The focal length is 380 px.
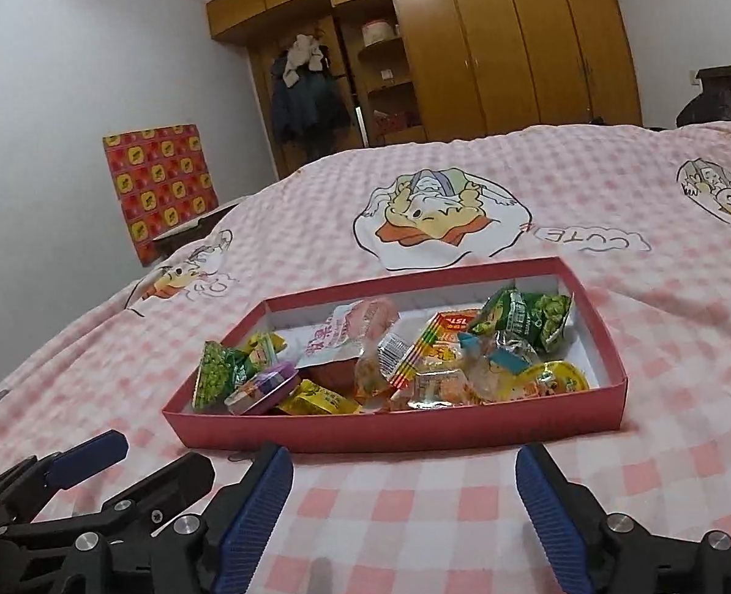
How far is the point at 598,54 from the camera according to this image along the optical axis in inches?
73.95

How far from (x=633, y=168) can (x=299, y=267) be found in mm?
594

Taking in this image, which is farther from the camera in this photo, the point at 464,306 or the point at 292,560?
the point at 464,306

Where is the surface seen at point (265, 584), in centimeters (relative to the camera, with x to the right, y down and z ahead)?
(-4.4, 11.2, 11.5)

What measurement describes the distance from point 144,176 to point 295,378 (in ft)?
7.318

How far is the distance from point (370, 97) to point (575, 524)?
330.1cm

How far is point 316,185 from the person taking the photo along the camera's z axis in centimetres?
75.7

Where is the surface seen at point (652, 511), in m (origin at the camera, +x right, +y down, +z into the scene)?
(0.105, 0.076, 0.092)

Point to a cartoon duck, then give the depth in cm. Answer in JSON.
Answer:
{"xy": [436, 220], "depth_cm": 53.1}

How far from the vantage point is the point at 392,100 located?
2820 mm

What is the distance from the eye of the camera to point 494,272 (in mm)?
304

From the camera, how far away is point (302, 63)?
2.608 m

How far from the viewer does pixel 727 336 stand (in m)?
0.178

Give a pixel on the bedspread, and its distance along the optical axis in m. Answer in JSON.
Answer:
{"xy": [711, 366], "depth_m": 0.161}

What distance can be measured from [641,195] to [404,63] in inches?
111.12

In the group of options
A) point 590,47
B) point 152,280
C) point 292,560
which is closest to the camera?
point 292,560

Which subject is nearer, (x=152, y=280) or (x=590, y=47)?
(x=152, y=280)

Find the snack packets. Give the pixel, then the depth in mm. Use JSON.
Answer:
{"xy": [405, 359], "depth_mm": 213}

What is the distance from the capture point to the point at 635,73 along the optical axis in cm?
184.3

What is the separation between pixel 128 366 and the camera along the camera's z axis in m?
0.371
